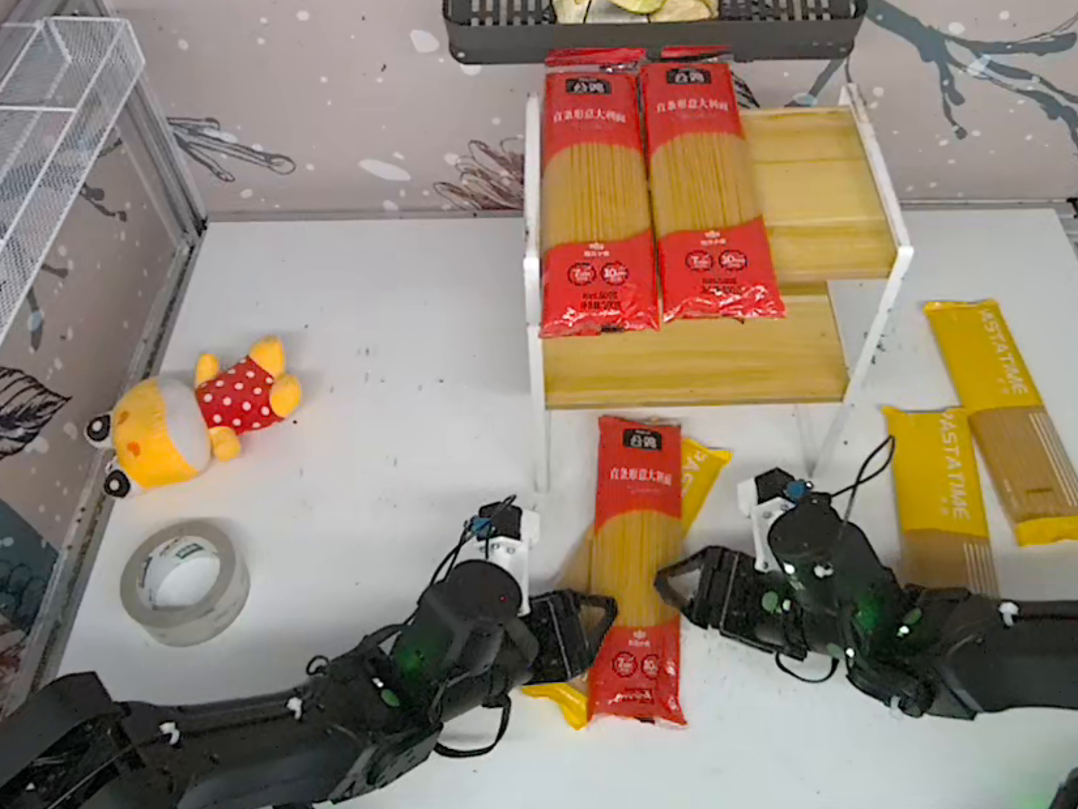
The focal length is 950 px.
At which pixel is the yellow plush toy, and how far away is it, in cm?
(160, 429), 94.5 cm
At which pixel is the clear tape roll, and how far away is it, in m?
(187, 579), 0.911 m
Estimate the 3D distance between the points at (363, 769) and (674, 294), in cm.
37.7
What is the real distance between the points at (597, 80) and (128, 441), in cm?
58.3
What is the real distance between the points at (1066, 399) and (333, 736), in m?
0.838
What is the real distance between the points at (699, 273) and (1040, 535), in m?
0.505
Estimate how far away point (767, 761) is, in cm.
81.1
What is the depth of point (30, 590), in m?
0.939
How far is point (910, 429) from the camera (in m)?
1.009
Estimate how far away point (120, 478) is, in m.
0.946
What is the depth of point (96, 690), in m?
0.481
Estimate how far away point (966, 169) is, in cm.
122.4
